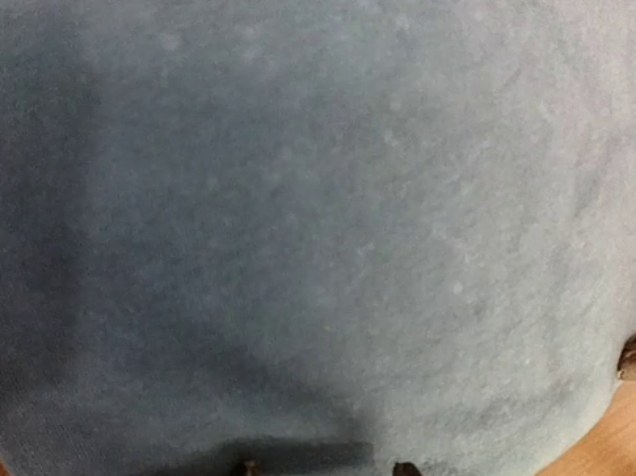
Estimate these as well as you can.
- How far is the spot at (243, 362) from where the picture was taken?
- Its depth is about 85 mm.
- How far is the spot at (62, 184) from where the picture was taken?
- Its depth is about 69 mm.
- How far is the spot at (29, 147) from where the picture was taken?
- Its depth is about 65 mm.
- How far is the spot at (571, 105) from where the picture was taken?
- Its depth is about 115 mm.
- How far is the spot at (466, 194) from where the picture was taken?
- Its depth is about 102 mm.
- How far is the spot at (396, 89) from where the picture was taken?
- Its depth is about 91 mm.
